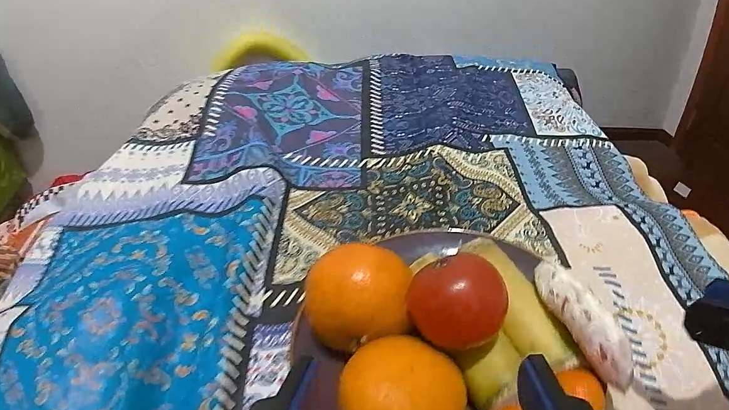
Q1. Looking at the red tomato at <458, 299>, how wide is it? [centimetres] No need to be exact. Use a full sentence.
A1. The span of the red tomato at <458, 299> from edge to edge is 5 centimetres.

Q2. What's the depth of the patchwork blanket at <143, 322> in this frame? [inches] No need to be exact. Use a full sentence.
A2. The patchwork blanket at <143, 322> has a depth from the camera of 8 inches.

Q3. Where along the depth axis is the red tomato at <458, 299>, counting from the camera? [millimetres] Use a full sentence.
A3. From the viewpoint of this photo, the red tomato at <458, 299> is 179 millimetres away.

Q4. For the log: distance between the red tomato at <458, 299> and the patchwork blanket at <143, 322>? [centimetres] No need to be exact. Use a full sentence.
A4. A straight line from the red tomato at <458, 299> to the patchwork blanket at <143, 322> would be 20 centimetres long.

